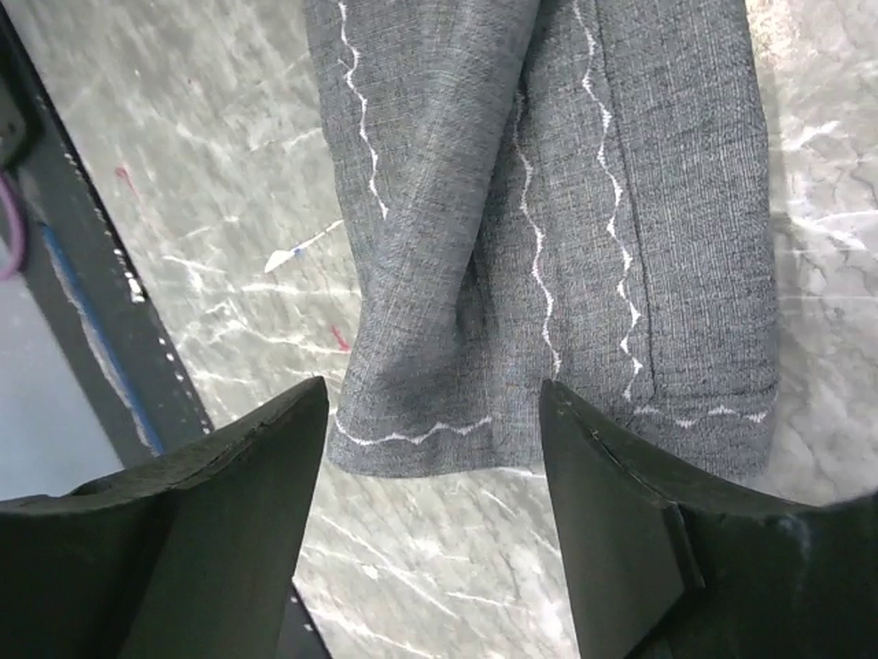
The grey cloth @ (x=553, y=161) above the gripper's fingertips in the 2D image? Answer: yes
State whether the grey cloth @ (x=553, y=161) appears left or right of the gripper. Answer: right
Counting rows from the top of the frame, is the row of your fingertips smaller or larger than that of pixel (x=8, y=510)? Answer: smaller
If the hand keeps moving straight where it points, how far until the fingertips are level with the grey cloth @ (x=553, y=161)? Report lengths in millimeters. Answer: 77
